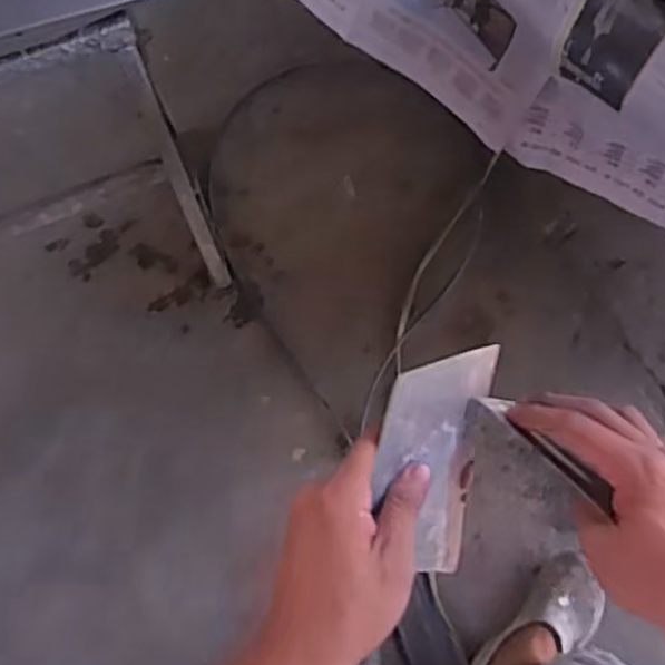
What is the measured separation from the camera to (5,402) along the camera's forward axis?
5.120 ft

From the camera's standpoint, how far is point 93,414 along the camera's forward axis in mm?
1543

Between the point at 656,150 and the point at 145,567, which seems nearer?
the point at 656,150

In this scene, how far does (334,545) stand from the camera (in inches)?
17.25

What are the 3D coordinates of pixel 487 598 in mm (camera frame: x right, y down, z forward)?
(267, 434, 1429)

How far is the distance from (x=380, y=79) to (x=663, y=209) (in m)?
0.688

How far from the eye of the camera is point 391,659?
1.381m

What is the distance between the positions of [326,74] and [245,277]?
0.514 m

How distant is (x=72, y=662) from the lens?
145.8 centimetres

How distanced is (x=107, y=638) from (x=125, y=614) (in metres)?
0.044

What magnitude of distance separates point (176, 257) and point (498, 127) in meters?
0.704

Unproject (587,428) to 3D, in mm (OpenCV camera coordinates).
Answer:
(148, 51, 465)

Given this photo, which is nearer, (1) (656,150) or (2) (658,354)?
(1) (656,150)

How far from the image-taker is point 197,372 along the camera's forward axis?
61.45 inches

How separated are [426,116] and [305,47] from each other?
451 mm

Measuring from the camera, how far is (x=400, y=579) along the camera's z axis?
446mm

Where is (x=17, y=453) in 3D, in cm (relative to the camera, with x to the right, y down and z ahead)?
(-57.7, 20.5, 152.8)

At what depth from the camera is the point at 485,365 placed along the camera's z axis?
0.510 metres

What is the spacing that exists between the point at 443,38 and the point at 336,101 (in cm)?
34.1

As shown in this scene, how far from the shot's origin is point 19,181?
1.838m
